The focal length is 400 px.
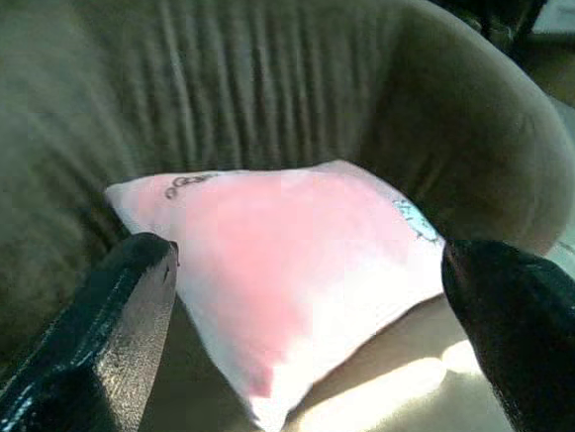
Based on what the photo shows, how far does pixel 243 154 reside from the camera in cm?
59.4

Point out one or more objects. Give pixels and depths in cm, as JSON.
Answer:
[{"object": "pillow", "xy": [300, 253], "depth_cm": 40.3}]

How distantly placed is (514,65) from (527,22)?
56.1cm

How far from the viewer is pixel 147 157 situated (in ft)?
1.750

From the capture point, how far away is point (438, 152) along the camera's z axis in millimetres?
584

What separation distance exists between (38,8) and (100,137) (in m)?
0.146

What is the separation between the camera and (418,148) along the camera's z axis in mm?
598

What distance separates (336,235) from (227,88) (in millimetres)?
270

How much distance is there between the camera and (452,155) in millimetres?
574

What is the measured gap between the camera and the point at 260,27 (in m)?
0.556

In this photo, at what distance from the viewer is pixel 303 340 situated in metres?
0.359

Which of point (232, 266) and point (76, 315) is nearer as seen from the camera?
point (76, 315)

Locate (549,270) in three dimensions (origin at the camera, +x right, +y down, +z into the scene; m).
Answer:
(0.049, 0.010, 0.075)

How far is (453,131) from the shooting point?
1.859 ft

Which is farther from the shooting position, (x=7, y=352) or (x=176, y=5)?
(x=176, y=5)

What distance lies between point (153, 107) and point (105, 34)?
0.322ft

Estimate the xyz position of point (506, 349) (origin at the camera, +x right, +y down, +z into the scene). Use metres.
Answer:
(0.043, 0.026, 0.078)

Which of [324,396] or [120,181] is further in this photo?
[120,181]
